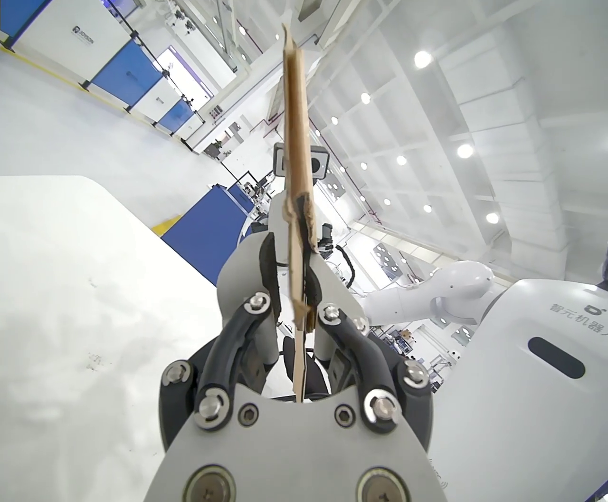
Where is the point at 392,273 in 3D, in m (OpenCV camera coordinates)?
(2.755, 0.467, 6.455)

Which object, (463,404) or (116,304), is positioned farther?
(116,304)

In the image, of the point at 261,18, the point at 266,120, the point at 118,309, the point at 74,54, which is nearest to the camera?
the point at 118,309

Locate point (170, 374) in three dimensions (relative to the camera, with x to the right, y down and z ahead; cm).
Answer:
(-4.1, 3.8, 7.2)

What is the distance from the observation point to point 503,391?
0.288m

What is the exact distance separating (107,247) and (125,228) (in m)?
0.106

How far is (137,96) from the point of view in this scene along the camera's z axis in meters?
3.762

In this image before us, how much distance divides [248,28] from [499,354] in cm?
759.6

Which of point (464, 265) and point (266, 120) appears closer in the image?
point (464, 265)

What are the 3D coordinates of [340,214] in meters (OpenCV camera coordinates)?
(1.233, -1.193, 6.319)

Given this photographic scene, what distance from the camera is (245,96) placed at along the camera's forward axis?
4950 millimetres

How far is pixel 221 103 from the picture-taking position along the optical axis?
5.097 m

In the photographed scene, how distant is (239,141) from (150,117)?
7.702 ft

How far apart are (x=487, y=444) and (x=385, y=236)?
6606mm

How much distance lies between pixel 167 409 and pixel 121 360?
1.090 ft

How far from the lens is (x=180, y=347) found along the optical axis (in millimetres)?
414

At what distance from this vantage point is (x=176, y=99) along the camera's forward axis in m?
4.451

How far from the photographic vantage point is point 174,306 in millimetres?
479

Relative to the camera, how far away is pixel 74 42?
2.346 metres

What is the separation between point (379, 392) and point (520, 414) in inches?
14.51

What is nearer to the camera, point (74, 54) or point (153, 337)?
point (153, 337)

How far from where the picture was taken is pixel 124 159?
2.558m

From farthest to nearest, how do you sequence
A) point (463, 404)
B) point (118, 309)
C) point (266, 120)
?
point (266, 120) > point (118, 309) > point (463, 404)
